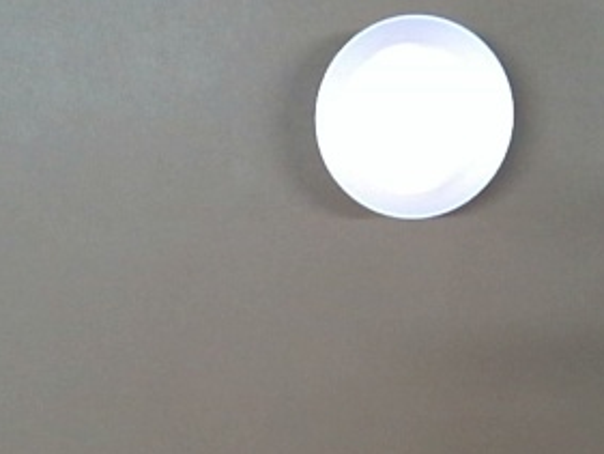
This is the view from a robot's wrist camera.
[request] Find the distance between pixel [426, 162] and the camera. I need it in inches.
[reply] Around 21.9 inches.
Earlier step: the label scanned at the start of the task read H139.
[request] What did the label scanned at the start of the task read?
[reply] It read H139
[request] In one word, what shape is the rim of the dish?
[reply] Round
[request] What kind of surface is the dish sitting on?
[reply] A plain grey-brown surface
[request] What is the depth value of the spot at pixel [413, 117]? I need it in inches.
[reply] Around 21.9 inches.
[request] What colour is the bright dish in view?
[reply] It looks white, with a faint lavender tint near its rim.
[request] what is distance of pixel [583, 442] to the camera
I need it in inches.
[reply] Around 22.5 inches.
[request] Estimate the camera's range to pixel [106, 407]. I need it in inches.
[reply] Around 23.6 inches.
